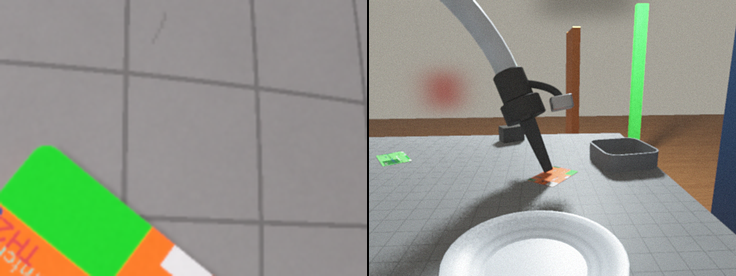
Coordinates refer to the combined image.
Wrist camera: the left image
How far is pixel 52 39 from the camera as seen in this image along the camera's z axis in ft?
0.391

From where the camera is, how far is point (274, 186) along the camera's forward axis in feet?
0.419

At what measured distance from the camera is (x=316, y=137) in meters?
0.134

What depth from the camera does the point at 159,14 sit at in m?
0.129
